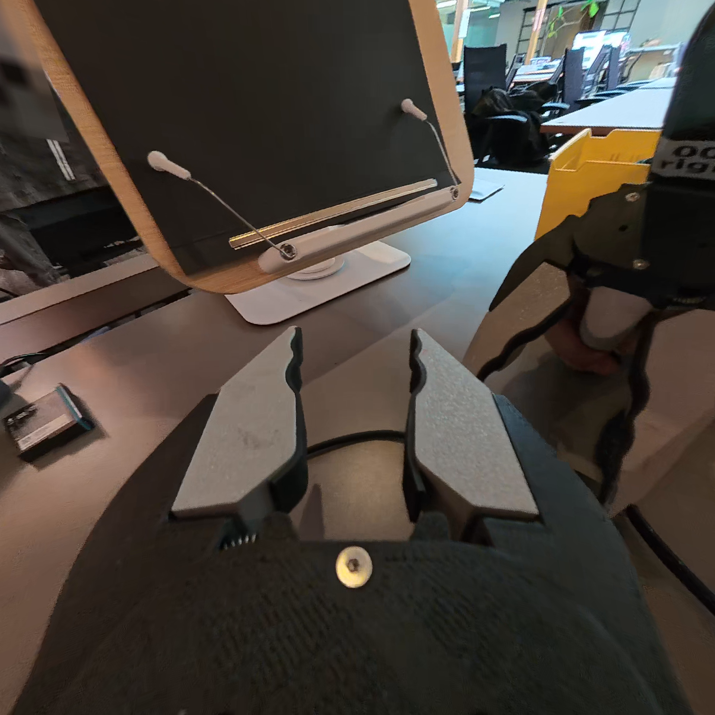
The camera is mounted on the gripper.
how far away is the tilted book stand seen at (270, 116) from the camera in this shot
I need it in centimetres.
Its depth is about 22 centimetres.

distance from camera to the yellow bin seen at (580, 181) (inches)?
Estimated at 13 inches.

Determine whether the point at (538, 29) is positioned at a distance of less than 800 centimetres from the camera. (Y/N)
Y

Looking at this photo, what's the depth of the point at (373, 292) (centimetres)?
Looks like 34 centimetres.

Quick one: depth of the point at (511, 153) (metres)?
About 1.76 metres from the camera.

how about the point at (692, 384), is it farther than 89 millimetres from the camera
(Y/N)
Y

